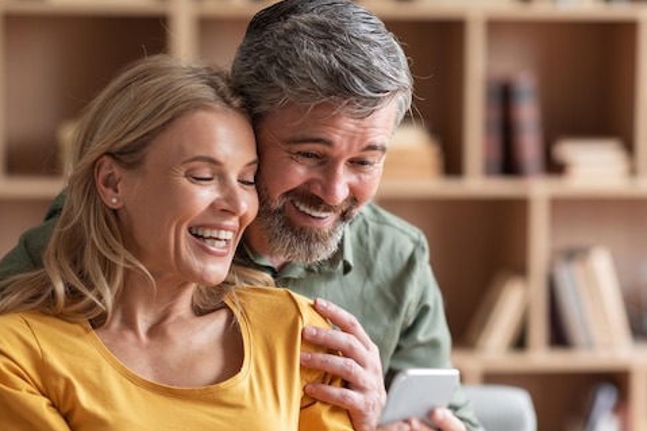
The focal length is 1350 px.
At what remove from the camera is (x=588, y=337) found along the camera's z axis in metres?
3.50

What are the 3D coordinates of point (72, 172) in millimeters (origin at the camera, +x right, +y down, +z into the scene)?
(-343, -59, 1847)

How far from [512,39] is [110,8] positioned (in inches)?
43.7

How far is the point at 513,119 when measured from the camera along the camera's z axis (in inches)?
138

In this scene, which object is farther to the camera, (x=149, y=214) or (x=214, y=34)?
(x=214, y=34)

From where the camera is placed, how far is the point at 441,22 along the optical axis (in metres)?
3.65

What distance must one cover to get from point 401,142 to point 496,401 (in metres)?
1.09

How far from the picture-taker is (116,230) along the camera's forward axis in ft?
5.97

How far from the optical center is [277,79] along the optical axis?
76.7 inches

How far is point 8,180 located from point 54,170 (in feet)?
0.52

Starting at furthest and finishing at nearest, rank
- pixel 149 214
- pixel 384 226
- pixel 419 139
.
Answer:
pixel 419 139, pixel 384 226, pixel 149 214

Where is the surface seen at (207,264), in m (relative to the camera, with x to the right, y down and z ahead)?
(-0.15, 0.06, 1.75)

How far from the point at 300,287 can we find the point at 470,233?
5.36 feet

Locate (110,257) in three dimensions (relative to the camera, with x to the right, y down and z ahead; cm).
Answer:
(-28, 6, 179)

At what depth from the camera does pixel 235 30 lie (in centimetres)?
363

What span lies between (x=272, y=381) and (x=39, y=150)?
1982 mm

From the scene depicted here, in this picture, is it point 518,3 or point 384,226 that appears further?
point 518,3

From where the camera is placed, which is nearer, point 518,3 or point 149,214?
point 149,214

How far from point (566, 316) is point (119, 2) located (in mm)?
1394

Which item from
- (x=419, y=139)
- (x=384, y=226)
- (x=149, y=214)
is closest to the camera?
(x=149, y=214)

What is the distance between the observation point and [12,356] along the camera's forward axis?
1.68m

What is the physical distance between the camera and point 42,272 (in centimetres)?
186

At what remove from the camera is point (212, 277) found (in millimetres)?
1757
